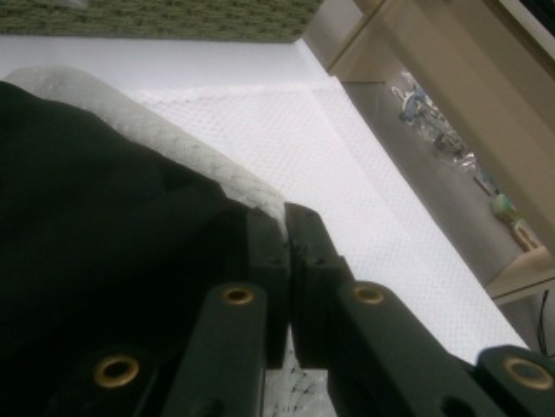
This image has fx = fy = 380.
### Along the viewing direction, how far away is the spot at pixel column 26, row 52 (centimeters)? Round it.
I'd estimate 25 centimeters.

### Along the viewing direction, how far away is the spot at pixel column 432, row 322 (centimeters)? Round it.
I'd estimate 33 centimeters.

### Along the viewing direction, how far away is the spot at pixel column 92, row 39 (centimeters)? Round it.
I'd estimate 29 centimeters.

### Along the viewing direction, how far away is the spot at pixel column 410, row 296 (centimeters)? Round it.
I'd estimate 33 centimeters.

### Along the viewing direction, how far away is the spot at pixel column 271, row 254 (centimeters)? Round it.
I'd estimate 9 centimeters.

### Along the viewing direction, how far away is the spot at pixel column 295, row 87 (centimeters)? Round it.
I'd estimate 40 centimeters.

